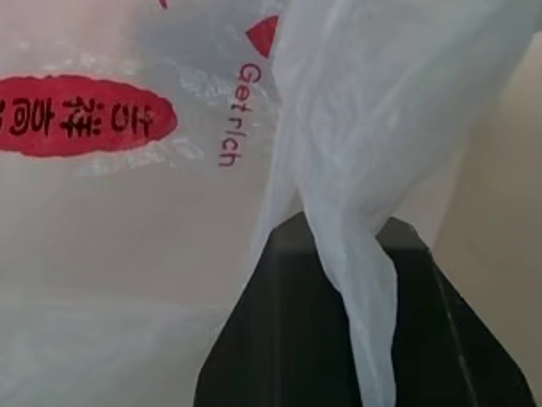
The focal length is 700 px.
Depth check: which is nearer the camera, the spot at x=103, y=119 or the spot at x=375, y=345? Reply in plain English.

The spot at x=375, y=345.

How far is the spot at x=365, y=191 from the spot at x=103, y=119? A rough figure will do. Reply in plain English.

It comes to 10cm.

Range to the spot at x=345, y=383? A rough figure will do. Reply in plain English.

Roughly 6cm.

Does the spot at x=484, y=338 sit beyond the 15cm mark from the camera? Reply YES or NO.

NO.

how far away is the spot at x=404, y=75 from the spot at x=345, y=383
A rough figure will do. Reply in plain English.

About 3cm apart.

